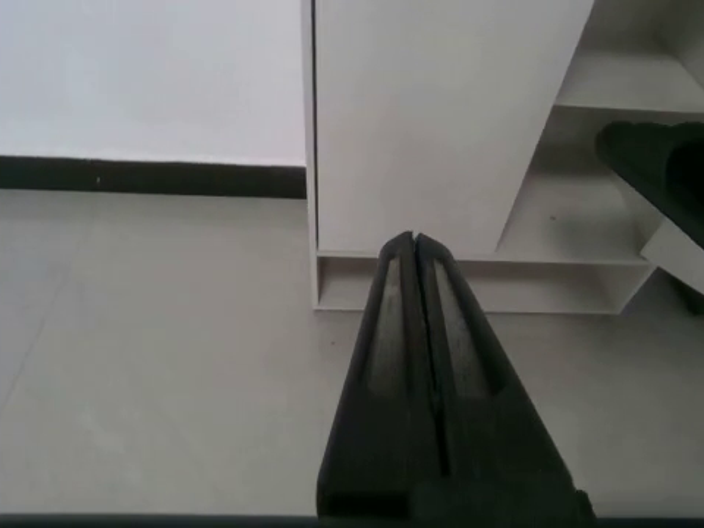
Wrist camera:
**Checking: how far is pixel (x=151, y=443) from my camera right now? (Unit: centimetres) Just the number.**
49

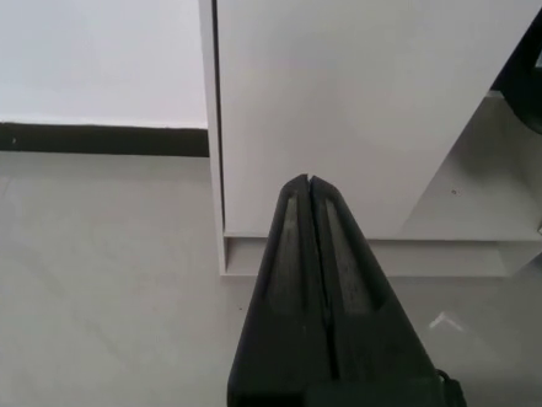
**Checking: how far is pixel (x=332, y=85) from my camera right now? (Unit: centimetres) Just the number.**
28

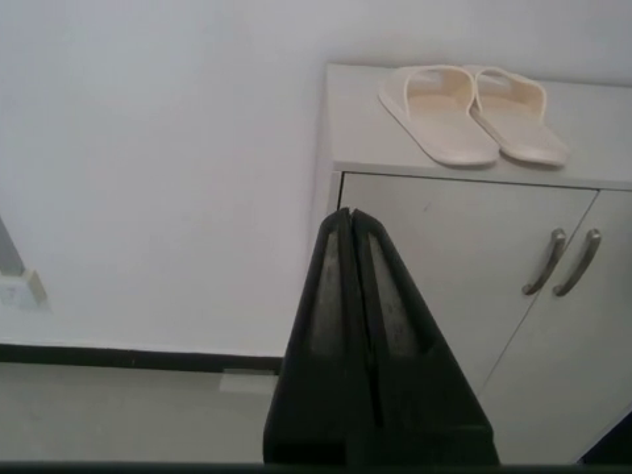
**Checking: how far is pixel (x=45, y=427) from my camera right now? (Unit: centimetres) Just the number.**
71

